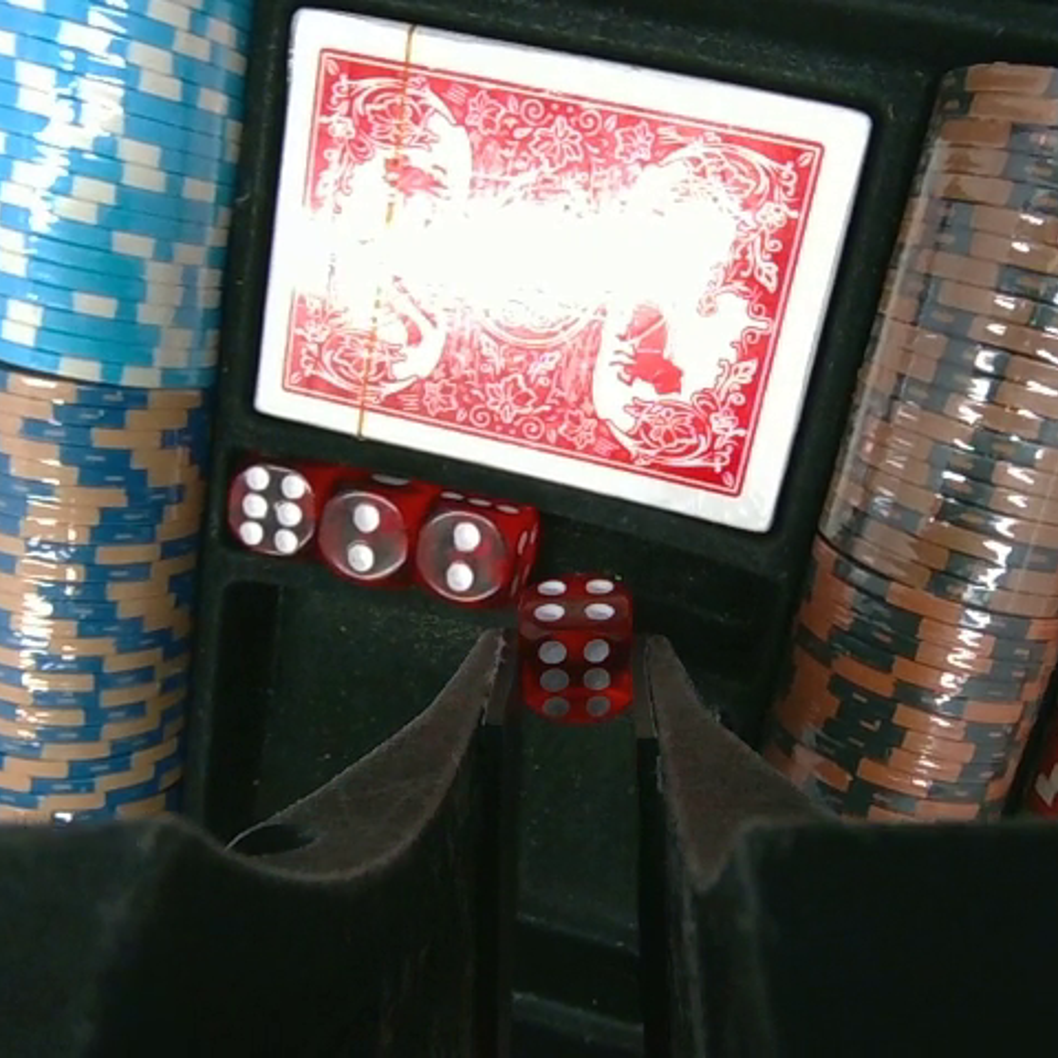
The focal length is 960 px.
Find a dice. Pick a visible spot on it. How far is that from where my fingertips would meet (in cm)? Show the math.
Where the fingertips would meet: pixel (586, 656), depth ≈ 14.9 cm
Dice: pixel (571, 607), depth ≈ 14.9 cm
Forward = object depth - fingertip depth = 14.9 - 14.9 = 0.0 cm
Right of the fingertips ≈ -0.2 cm
Down from the fingertips ≈ -0.8 cm
Distance = sqrt(forward^2 + right^2 + down^2) = sqrt(0.0^2 + (-0.2)^2 + (-0.8)^2) = 0.8 cm
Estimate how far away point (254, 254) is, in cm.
15.8
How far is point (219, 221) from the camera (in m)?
0.154
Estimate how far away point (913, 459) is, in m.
0.131
